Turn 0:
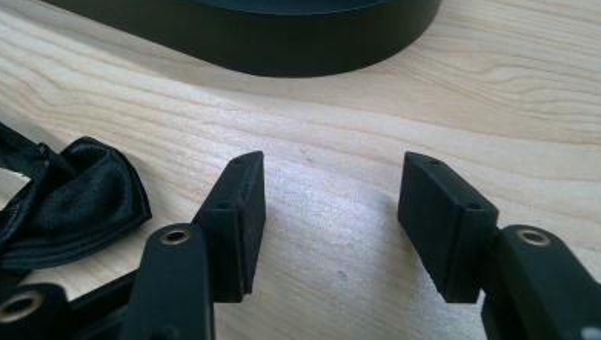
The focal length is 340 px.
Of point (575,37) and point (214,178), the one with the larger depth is point (575,37).
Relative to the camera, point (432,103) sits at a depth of 133 mm.
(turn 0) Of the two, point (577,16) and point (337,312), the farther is point (577,16).
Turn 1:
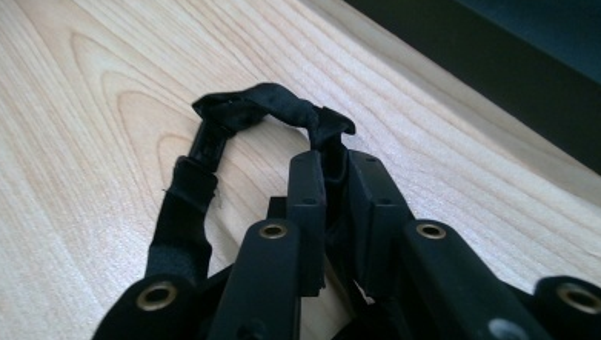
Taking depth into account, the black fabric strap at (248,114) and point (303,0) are 79 mm apart.
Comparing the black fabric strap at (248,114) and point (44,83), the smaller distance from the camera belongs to the black fabric strap at (248,114).
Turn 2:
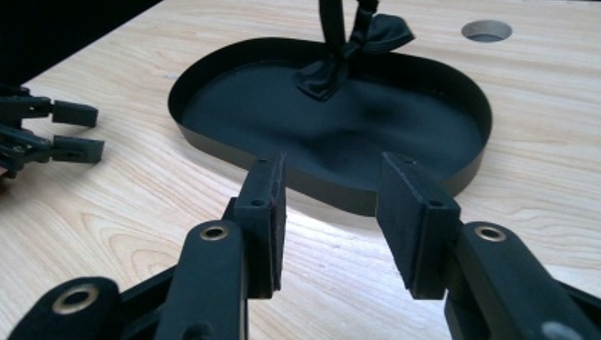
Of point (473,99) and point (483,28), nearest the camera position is point (473,99).
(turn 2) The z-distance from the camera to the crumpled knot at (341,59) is 255 mm.
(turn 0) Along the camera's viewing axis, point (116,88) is 138 mm out.
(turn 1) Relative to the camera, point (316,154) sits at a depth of 97 mm.
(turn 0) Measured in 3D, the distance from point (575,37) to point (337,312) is 165 mm.
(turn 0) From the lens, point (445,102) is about 133 mm away.
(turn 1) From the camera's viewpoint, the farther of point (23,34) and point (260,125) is point (23,34).
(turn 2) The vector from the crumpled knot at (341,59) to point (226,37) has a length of 264 mm.
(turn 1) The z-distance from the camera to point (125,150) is 125 mm.
